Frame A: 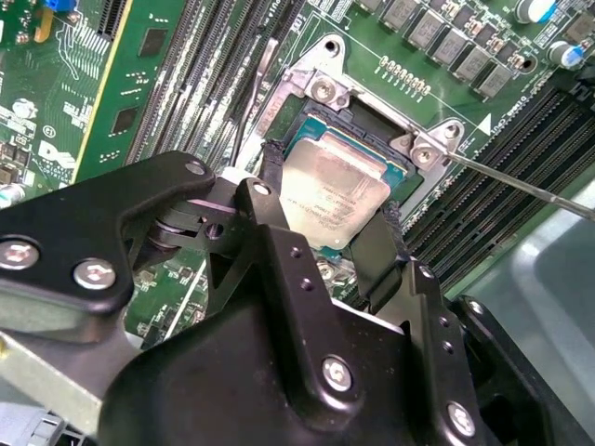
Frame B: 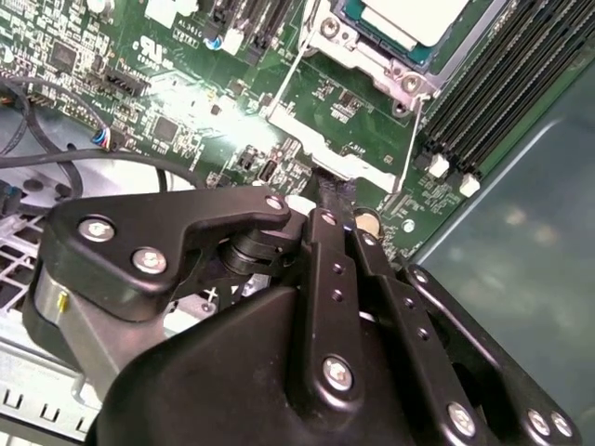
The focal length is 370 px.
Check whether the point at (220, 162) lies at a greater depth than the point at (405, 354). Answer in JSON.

{"result": true}

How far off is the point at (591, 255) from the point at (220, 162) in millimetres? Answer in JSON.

{"result_mm": 220}

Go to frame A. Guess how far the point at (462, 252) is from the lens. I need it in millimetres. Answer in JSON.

{"result_mm": 169}

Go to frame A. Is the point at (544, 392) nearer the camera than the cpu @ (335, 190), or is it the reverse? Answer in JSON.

{"result": "point at (544, 392)"}

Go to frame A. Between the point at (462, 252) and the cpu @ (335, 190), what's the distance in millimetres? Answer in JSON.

{"result_mm": 71}

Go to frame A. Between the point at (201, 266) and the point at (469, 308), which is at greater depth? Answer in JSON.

{"result": "point at (201, 266)"}

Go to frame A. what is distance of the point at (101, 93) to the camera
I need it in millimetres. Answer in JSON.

{"result_mm": 109}

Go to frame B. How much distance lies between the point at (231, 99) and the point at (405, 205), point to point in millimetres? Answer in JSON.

{"result_mm": 113}

